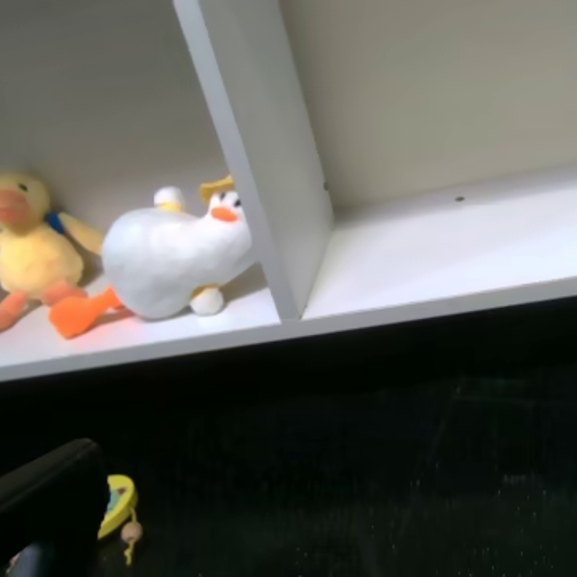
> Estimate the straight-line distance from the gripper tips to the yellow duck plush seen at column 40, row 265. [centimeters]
42.7 cm
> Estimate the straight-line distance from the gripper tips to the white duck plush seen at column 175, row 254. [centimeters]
27.4 cm
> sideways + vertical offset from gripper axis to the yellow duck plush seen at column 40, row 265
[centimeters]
left: 26.7 cm / down: 11.1 cm
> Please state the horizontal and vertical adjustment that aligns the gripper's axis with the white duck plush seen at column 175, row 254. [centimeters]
left: 12.2 cm / down: 6.5 cm
